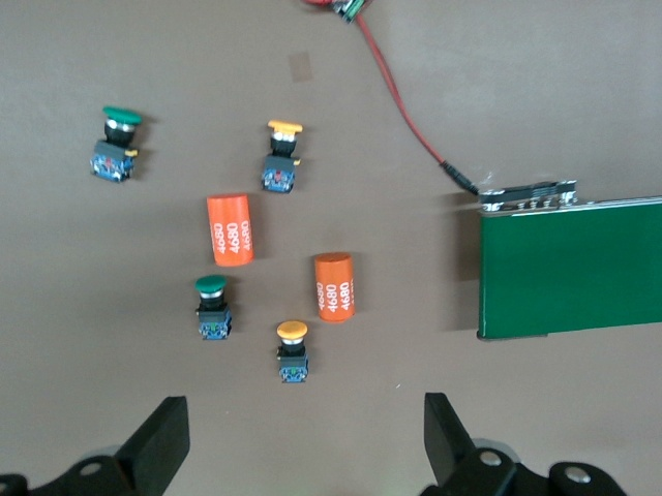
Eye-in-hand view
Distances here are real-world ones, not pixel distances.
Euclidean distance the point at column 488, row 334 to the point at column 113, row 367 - 0.499 m
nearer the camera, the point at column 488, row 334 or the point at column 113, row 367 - The point at column 488, row 334
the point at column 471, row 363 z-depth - 0.564 m
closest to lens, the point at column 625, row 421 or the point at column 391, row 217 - The point at column 391, row 217
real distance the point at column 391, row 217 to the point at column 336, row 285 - 0.111 m
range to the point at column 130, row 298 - 0.523 m
